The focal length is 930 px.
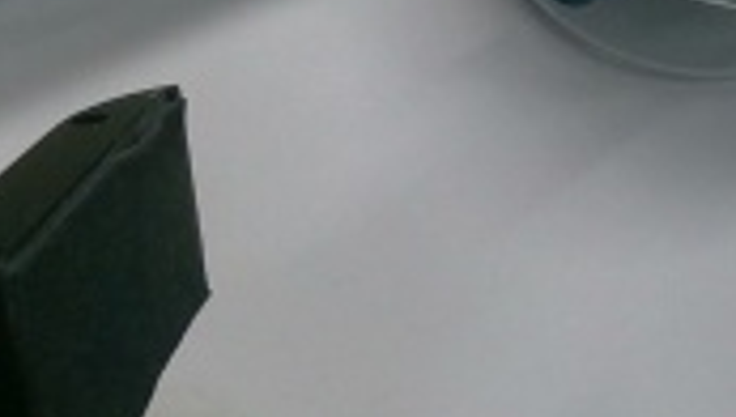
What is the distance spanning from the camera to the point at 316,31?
280 mm

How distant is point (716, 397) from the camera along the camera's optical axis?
0.231m

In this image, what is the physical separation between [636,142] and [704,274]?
0.045 meters

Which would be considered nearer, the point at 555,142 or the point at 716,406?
the point at 716,406

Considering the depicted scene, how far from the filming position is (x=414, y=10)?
28.8 centimetres

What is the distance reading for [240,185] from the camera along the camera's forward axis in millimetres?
253

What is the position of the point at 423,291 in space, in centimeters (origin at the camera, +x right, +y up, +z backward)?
(1.5, -2.1, -24.1)

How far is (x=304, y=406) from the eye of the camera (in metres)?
0.225

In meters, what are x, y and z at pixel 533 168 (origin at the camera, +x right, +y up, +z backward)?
(0.048, 0.012, -0.262)

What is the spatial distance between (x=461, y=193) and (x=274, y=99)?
2.36 inches

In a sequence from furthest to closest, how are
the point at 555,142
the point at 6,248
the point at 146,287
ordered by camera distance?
the point at 555,142
the point at 146,287
the point at 6,248

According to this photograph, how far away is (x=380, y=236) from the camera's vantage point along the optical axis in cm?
24.8

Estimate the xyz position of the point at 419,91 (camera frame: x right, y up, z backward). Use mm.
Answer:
(16, 35, -272)

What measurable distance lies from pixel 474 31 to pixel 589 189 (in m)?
0.063

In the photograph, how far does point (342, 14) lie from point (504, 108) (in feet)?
0.191

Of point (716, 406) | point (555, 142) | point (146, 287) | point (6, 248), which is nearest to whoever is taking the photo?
point (6, 248)

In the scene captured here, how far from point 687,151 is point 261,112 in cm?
12.6

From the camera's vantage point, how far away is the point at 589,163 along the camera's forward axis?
0.867 feet

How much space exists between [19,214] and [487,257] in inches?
7.00

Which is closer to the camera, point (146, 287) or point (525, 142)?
point (146, 287)

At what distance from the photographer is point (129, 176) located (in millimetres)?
92

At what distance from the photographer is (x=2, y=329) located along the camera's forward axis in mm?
75
